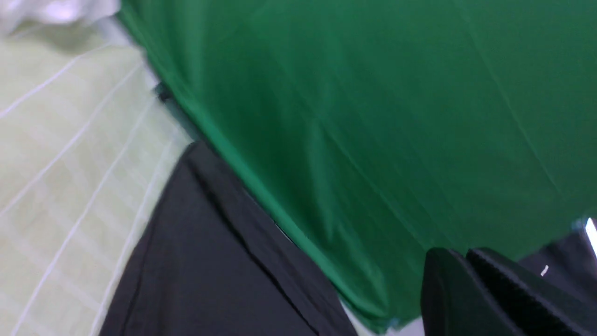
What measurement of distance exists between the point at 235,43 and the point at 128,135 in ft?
0.63

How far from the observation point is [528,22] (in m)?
0.51

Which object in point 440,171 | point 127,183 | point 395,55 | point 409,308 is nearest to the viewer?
point 127,183

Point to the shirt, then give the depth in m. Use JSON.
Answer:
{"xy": [210, 262], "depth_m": 0.476}

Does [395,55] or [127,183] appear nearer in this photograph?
[127,183]

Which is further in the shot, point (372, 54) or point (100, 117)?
point (372, 54)

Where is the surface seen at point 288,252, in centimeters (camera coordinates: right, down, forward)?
(-1.9, 13.0, 68.8)

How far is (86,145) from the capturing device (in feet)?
1.26

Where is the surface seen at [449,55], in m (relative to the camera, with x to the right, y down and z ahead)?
(0.191, -0.151, 0.542)

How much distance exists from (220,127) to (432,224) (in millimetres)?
390

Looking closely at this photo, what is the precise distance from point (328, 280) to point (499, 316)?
2.402 ft

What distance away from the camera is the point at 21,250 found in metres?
0.28

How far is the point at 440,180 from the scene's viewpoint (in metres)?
0.67

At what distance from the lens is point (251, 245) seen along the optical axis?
0.58 metres

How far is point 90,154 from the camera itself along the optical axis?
15.21 inches

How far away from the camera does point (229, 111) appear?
2.071 feet

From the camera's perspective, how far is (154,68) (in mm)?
584
